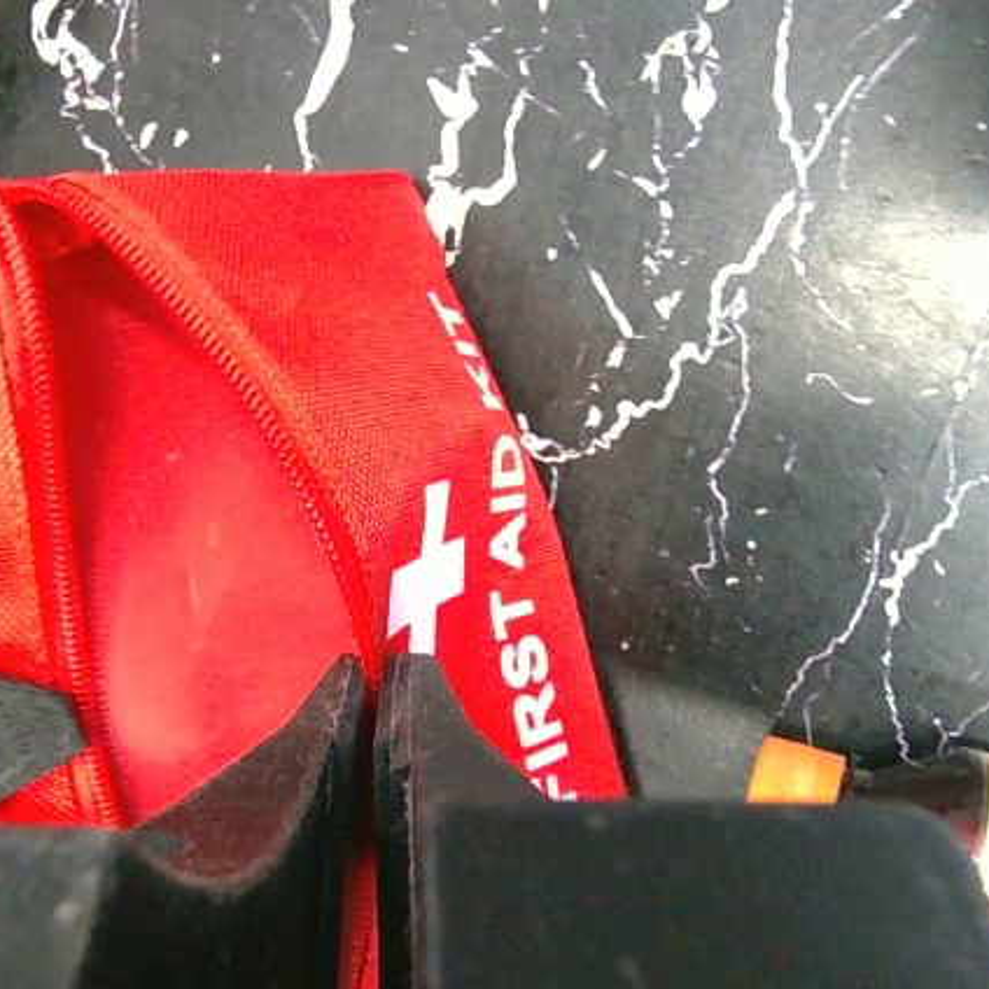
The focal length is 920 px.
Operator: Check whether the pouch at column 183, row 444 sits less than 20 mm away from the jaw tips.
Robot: No
